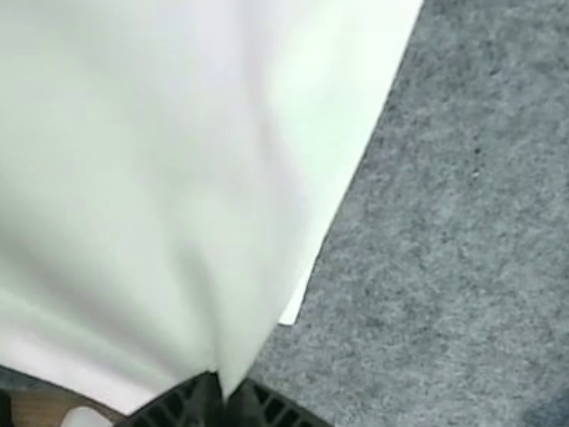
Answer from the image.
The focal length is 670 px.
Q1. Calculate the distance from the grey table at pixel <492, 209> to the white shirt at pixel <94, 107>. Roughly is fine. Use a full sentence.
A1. The segment joining the grey table at pixel <492, 209> and the white shirt at pixel <94, 107> has a length of 96 millimeters.

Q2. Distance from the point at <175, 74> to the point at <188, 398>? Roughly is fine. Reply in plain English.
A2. Straight-line distance, the point at <188, 398> to the point at <175, 74>: 69 millimeters.

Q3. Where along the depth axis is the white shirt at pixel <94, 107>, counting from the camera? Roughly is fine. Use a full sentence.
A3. The range from the camera to the white shirt at pixel <94, 107> is 147 millimeters.

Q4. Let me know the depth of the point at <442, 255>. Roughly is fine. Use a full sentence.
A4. In camera coordinates, the point at <442, 255> has a depth of 169 millimeters.

